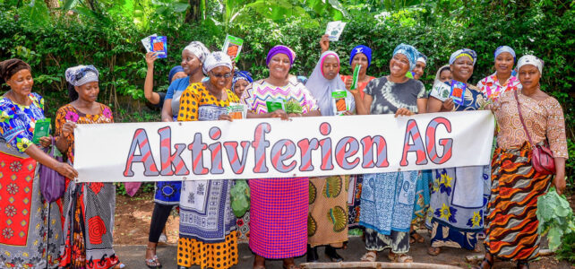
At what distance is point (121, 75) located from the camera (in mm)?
7172

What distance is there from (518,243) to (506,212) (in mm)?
309

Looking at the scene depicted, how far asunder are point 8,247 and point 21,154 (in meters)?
0.81

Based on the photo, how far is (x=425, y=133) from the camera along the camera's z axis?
4.06 metres

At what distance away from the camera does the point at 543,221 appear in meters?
3.85

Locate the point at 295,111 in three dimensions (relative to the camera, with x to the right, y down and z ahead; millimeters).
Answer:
(67, -201, 3982)

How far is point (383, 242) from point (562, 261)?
6.26 ft

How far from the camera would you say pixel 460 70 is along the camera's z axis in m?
4.74

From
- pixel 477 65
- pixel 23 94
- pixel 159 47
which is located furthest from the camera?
pixel 477 65

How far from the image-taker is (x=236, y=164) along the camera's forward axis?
386 cm

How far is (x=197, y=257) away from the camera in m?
4.06

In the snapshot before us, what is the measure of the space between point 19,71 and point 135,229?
9.54 ft

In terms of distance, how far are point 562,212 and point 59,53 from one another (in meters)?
6.93

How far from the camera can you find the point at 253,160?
12.7 ft

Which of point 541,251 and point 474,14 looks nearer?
point 541,251

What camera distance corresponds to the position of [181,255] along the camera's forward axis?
160 inches

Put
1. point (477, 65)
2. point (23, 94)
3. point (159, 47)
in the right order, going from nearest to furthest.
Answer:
1. point (23, 94)
2. point (159, 47)
3. point (477, 65)

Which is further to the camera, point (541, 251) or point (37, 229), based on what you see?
point (541, 251)

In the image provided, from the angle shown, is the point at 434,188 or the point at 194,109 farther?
the point at 434,188

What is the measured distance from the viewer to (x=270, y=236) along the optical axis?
13.4 ft

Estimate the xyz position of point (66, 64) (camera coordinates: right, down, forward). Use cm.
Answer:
(-341, -109, 699)

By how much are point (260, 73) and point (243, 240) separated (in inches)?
115

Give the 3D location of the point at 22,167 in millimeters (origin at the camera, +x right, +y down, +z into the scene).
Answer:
(-2225, 275, 3803)
